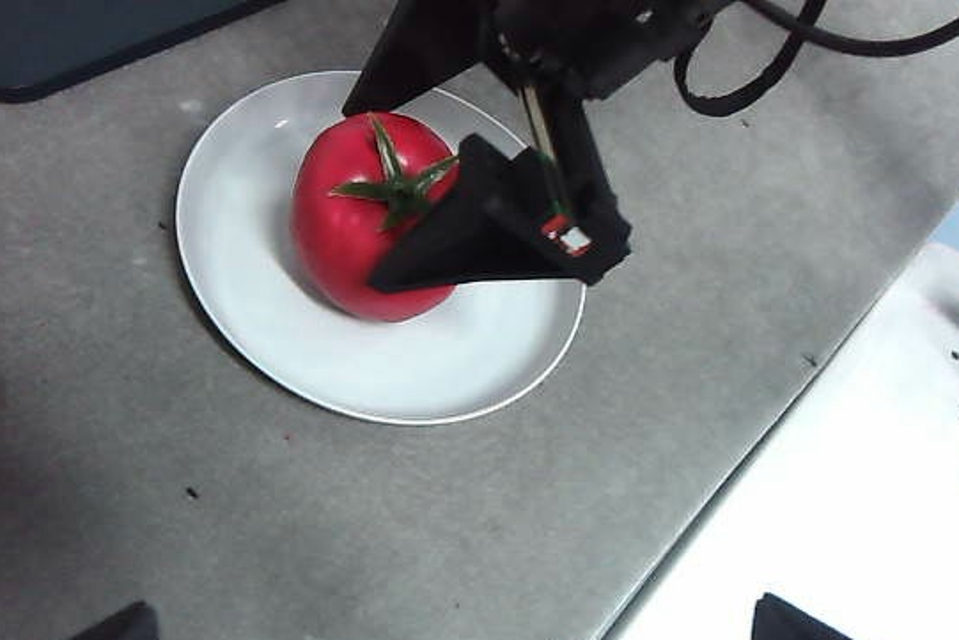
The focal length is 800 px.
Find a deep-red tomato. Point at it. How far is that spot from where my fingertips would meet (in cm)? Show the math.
Where the fingertips would meet: pixel (464, 619), depth: about 12.3 cm
Deep-red tomato: pixel (344, 231), depth: about 32.0 cm
Ahead = object depth - fingertip depth = 32.0 - 12.3 = 19.7 cm
Right of the fingertips: about -4.6 cm
Down from the fingertips: about -10.7 cm
Distance = sqrt(ahead^2 + right^2 + down^2) = sqrt(19.7^2 + (-4.6)^2 + (-10.7)^2) = 22.9 cm
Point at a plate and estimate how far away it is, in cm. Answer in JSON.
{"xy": [458, 362], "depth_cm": 36.7}
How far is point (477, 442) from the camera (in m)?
0.358
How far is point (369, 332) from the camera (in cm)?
35.9
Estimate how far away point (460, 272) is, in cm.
30.3
